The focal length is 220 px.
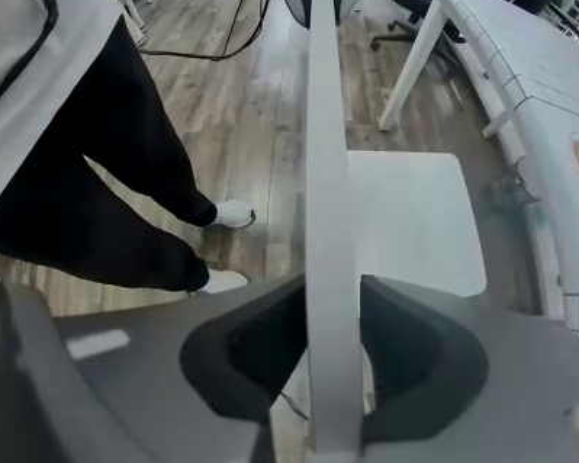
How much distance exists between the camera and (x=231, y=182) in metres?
0.996

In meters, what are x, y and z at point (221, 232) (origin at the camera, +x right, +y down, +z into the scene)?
(-0.290, 0.012, 0.961)

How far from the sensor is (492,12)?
0.203m

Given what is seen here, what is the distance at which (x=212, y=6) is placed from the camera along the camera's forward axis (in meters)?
1.312

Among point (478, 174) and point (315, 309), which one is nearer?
point (315, 309)

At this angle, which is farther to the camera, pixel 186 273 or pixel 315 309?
pixel 186 273

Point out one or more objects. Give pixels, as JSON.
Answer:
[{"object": "rail", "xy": [325, 140]}]

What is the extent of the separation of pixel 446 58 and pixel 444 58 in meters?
0.012

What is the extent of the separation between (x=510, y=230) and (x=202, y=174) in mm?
1610

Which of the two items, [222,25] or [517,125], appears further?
[222,25]

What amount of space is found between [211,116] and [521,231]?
1.834 m

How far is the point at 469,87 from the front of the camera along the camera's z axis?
97.1 centimetres

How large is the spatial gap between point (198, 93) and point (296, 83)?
58.7 cm

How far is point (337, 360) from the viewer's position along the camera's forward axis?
0.084 metres

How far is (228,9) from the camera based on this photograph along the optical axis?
50.57 inches

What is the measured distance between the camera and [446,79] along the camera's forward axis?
100.0 cm

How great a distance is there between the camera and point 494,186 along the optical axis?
2.712 feet

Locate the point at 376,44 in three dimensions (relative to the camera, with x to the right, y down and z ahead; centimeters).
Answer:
(54.9, -125.9, 105.0)
